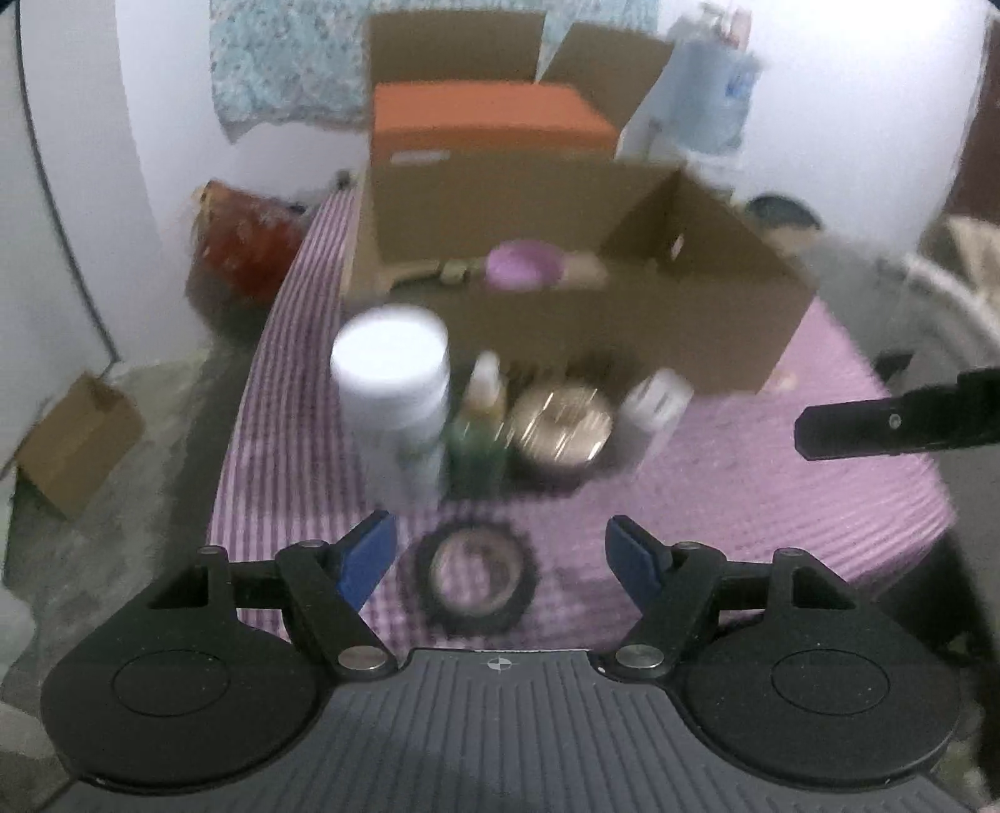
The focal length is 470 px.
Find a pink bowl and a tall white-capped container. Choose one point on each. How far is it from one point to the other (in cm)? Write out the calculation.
Pink bowl: pixel (521, 266), depth ≈ 42.2 cm
Tall white-capped container: pixel (390, 382), depth ≈ 20.0 cm
Offset in the image plane ≈ 13.9 cm
Depth offset = 42.2 - 20.0 = 22.2 cm
Distance = sqrt(offset in the image plane^2 + depth offset^2) = sqrt(13.9^2 + 22.2^2) = 26.2 cm
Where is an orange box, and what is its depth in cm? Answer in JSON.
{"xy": [487, 122], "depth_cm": 66.4}
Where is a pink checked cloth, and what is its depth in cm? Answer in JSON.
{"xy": [780, 494], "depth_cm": 29.6}
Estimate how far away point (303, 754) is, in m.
0.042
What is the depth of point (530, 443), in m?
0.263
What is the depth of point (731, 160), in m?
1.251
